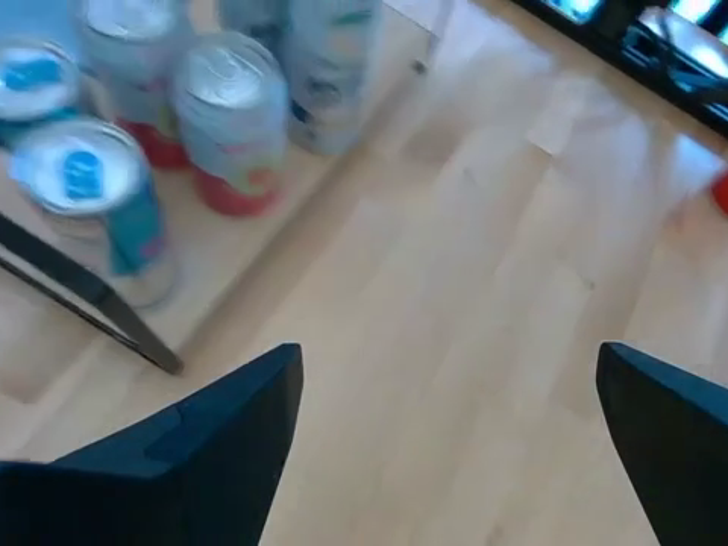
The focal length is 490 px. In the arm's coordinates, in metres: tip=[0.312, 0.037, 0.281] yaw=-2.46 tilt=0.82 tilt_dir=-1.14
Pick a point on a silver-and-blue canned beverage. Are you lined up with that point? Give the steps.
Silver-and-blue canned beverage: pixel (21, 81)
Where the gripper would land, going straight down: (316, 464)
Gap right in the image ~ -0.163 m
Gap up in the image ~ 0.147 m
Image right, in the arm's axes = (cos(yaw), sin(yaw)) = (cos(-2.46), sin(-2.46)) = (-0.777, -0.630)
Image up, in the arm's axes = (-sin(yaw), cos(yaw)) = (0.630, -0.777)
Move = gap right * image right + gap up * image up = -0.163 * (-0.777, -0.630) + 0.147 * (0.630, -0.777) = (0.219, -0.012) m
Goal = tip + move = (0.312, 0.037) + (0.219, -0.012) = (0.531, 0.025) m
Length of the move = sqrt(0.219**2 + (-0.012)**2) = 0.219 m
Lined up (within 0.02 m)? 0.219 >= 0.02, so no
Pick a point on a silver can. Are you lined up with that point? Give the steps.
Silver can: pixel (137, 31)
Where the gripper would land, going straight down: (316, 464)
Gap right in the image ~ -0.131 m
Gap up in the image ~ 0.210 m
Image right, in the arm's axes = (cos(yaw), sin(yaw)) = (cos(-2.46), sin(-2.46)) = (-0.777, -0.630)
Image up, in the arm's axes = (-sin(yaw), cos(yaw)) = (0.630, -0.777)
Move = gap right * image right + gap up * image up = -0.131 * (-0.777, -0.630) + 0.210 * (0.630, -0.777) = (0.234, -0.081) m
Goal = tip + move = (0.312, 0.037) + (0.234, -0.081) = (0.546, -0.044) m
Length of the move = sqrt(0.234**2 + (-0.081)**2) = 0.248 m
Lined up (within 0.02 m)? 0.248 >= 0.02, so no
